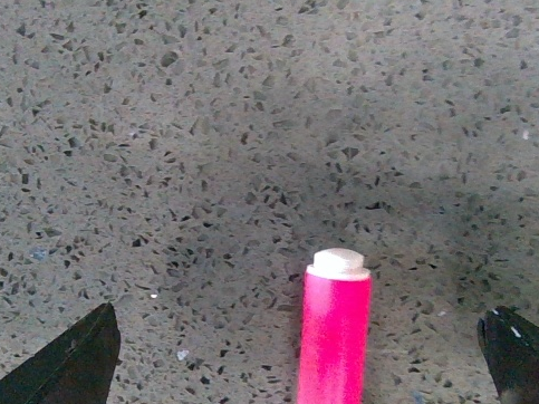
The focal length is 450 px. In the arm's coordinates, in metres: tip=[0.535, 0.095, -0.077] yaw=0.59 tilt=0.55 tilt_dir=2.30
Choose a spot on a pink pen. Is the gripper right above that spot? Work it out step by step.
Pink pen: pixel (333, 371)
Where the gripper would land: (291, 309)
Error right in the picture ≈ 0.010 m
Error up in the picture ≈ -0.013 m
Picture right, in the arm's axes = (cos(yaw), sin(yaw)) = (cos(0.59), sin(0.59)) = (0.831, 0.556)
Picture up, in the arm's axes = (-sin(yaw), cos(yaw)) = (-0.556, 0.831)
Move = error right * picture right + error up * picture up = 0.010 * (0.831, 0.556) + (-0.013) * (-0.556, 0.831) = (0.016, -0.005) m
New position = tip + move = (0.535, 0.095) + (0.016, -0.005) = (0.551, 0.090) m
Length of the move = sqrt(0.016^2 + (-0.005)^2) = 0.017 m
Lined up (within 0.02 m)? 0.017 < 0.02, so yes
